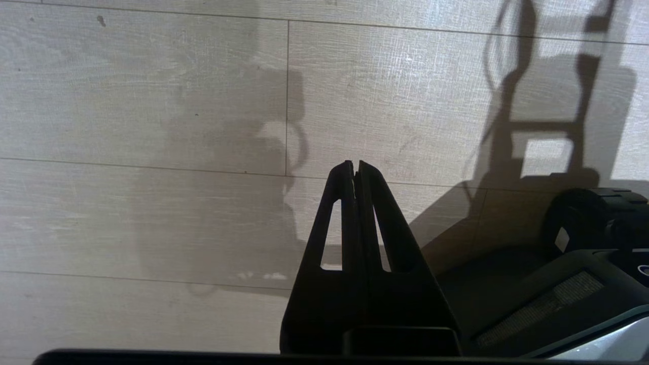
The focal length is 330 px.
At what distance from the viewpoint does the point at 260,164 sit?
0.451 m

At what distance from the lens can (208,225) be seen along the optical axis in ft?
1.603

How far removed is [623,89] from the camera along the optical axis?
40.5 cm

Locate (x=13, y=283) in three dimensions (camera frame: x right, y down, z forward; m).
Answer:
(-0.520, 0.164, 0.539)

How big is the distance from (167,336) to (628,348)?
0.624 metres

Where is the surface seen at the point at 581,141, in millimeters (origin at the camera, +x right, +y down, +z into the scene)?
(335, -58, 432)

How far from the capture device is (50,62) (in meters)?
0.404

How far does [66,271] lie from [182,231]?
220 mm

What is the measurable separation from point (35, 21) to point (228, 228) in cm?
34.1

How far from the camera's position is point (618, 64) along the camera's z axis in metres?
0.394

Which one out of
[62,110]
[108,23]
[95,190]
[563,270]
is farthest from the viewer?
[95,190]

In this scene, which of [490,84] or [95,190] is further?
[95,190]

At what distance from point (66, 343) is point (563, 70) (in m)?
0.888

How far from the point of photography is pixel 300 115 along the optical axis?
0.424m

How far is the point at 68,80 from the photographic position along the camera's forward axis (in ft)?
1.351

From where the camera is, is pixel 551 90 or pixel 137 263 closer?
pixel 551 90

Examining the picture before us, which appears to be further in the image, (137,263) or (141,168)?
(137,263)

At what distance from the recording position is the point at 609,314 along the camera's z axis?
0.796 ft

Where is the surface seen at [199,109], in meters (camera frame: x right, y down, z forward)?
(-0.164, -0.098, 0.423)

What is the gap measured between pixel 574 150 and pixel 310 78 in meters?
0.363

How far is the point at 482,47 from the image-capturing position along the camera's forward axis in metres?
0.390

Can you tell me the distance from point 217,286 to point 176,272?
0.068 metres

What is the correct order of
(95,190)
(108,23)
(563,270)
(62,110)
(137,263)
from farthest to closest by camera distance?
(137,263)
(95,190)
(62,110)
(108,23)
(563,270)
